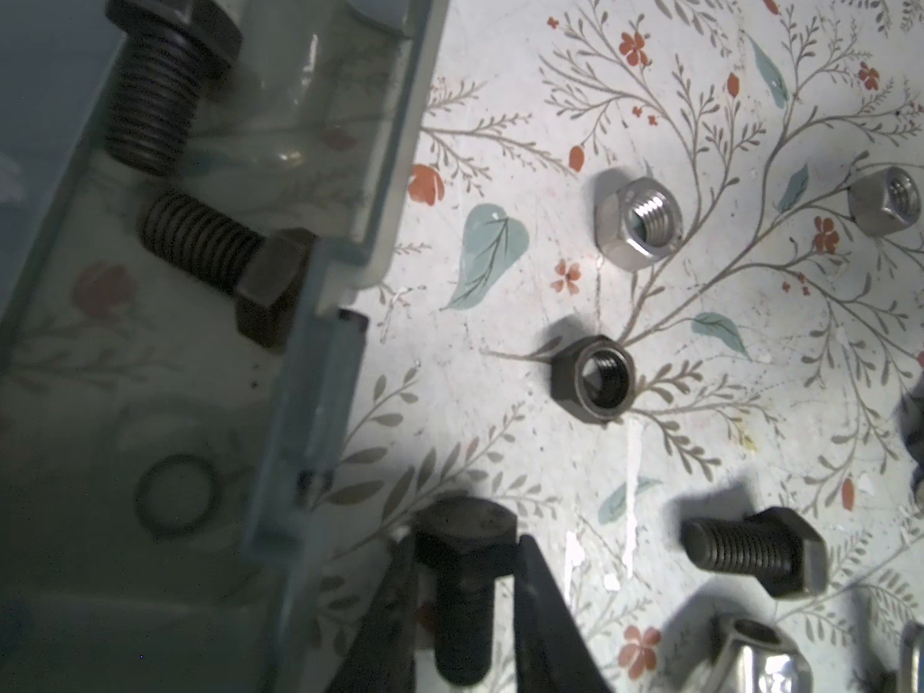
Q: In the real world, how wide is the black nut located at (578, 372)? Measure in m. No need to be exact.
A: 0.02 m
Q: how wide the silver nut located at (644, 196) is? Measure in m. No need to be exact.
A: 0.03 m
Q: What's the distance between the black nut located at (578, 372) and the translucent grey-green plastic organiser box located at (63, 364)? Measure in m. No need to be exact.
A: 0.12 m
